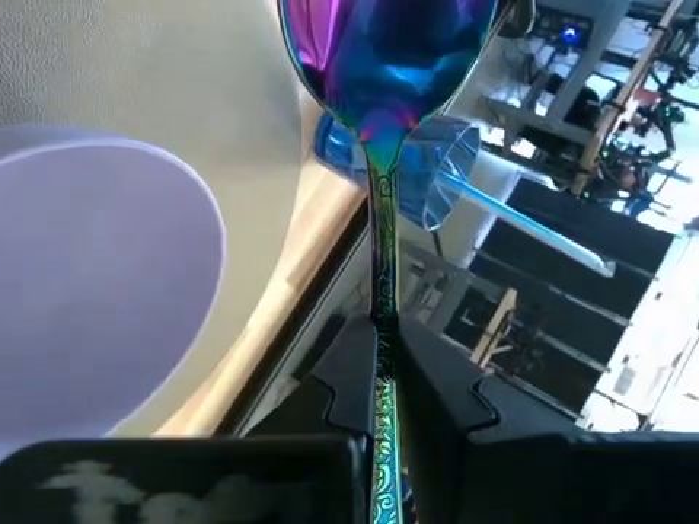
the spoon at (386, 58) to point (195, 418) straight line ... 419mm.
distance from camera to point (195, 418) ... 441mm.
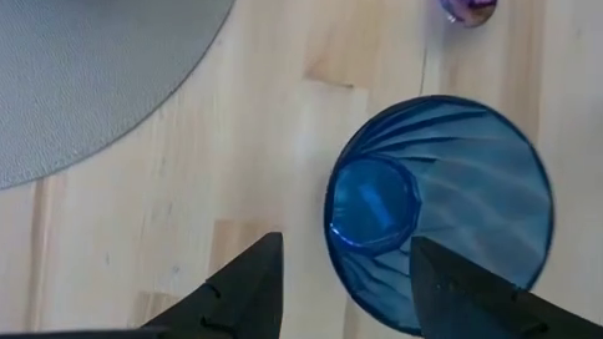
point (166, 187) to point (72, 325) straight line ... 97mm.
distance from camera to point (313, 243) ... 253mm.
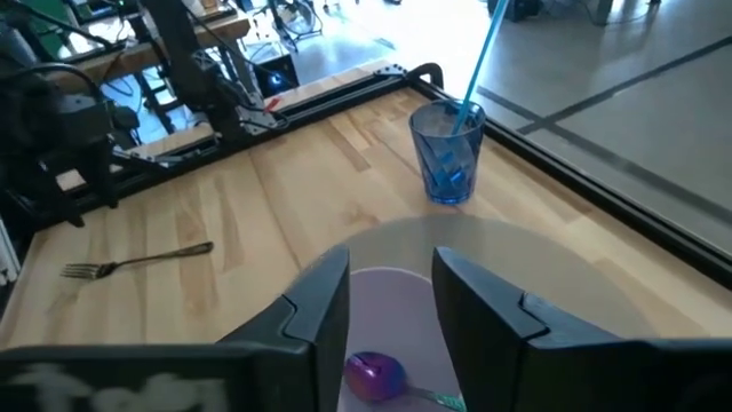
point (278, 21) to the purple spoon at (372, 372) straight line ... 4179mm.
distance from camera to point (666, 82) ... 2114mm.
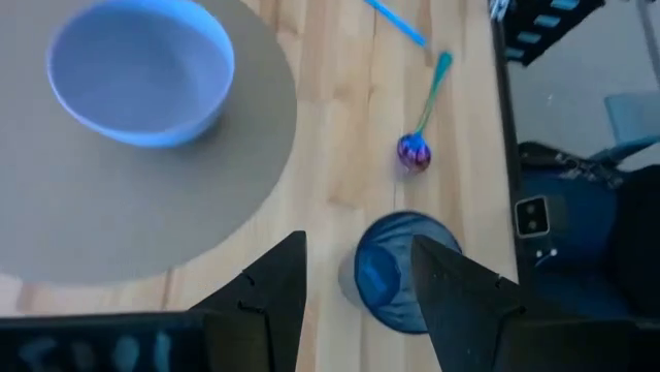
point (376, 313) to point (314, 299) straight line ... 113mm.
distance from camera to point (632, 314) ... 571mm.
